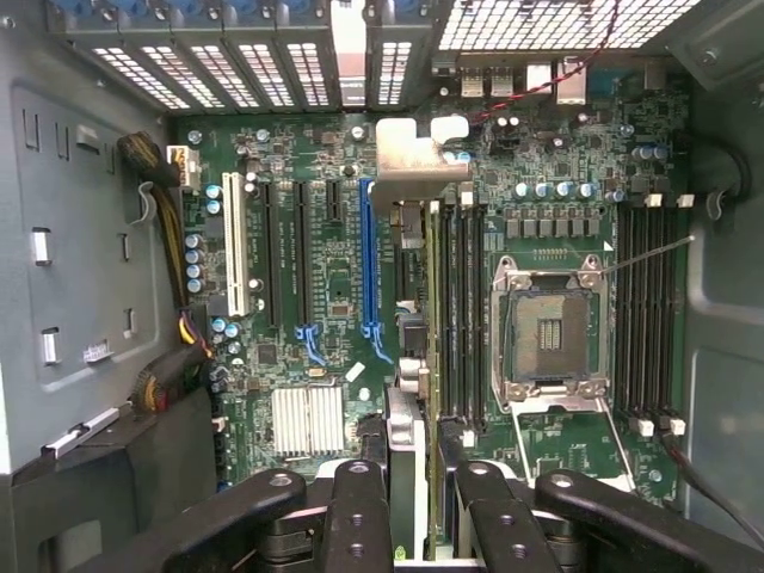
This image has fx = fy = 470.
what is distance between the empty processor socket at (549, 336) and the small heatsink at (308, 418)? About 16.3 centimetres
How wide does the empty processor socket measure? About 4.9 centimetres
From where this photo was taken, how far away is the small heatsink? About 29.6 centimetres
